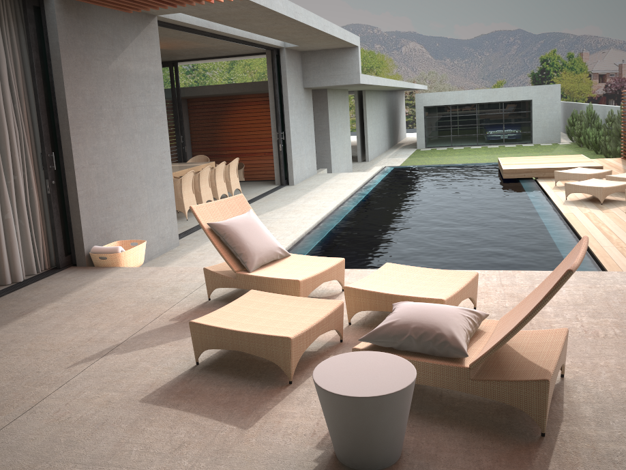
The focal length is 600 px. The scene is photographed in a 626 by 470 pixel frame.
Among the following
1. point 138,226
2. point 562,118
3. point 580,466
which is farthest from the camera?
point 562,118

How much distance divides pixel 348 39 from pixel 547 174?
5.34 m

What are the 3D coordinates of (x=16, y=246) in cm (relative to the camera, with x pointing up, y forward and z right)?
(-12, 611, -301)

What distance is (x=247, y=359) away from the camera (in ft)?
13.2

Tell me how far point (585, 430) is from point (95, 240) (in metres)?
5.50

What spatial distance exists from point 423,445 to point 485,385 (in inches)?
16.6

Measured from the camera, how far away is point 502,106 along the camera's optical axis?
29.2 m

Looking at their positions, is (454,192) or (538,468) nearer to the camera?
(538,468)

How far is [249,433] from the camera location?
312 centimetres

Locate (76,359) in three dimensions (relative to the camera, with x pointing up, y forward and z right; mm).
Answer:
(-851, 4172, -1618)

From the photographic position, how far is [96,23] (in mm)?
6814

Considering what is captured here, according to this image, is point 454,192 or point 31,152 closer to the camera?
point 31,152

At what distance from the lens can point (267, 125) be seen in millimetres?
19032

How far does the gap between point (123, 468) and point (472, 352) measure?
1827 millimetres

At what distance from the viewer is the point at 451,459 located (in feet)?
9.19

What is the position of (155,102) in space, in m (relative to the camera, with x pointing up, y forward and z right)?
(1.81, 8.12, -2.16)

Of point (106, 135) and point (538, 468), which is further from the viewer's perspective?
point (106, 135)

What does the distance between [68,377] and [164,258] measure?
14.2ft

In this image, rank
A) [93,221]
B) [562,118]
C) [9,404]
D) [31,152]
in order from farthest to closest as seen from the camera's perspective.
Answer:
1. [562,118]
2. [93,221]
3. [31,152]
4. [9,404]

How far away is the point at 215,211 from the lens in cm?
534

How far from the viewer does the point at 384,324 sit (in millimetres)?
3324

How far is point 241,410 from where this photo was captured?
3345 mm

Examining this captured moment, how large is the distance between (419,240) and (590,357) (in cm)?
459
